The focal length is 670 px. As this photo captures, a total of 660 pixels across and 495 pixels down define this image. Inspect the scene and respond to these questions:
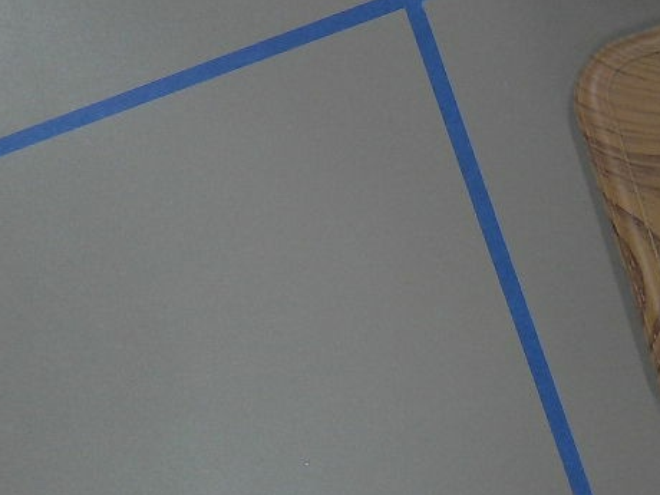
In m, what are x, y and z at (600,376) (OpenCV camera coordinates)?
(0.150, 0.072, 0.363)

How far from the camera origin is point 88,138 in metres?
0.389

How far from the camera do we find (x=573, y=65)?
35.4cm

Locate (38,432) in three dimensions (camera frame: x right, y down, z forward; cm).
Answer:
(-17.1, 10.9, 40.4)

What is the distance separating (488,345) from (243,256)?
0.483 feet

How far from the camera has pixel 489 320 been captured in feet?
1.209

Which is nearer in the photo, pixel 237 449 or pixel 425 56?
pixel 425 56

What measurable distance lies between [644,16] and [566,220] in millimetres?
118

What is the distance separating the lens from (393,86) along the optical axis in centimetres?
36.7

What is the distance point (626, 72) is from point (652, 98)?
19 millimetres

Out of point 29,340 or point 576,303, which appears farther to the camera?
point 29,340

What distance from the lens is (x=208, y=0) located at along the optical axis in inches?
14.81

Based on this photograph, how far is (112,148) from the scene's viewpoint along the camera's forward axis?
388 millimetres

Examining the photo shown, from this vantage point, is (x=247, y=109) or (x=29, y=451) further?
(x=29, y=451)

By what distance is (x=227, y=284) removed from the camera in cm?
38.5

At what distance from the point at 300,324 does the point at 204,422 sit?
80mm

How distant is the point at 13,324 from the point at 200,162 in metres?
0.146

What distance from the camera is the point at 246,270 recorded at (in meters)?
0.383

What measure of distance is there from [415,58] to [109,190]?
7.46 inches

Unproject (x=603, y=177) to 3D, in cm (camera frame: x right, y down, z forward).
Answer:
(14.5, -3.7, 34.6)

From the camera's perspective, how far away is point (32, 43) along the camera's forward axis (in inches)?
15.36
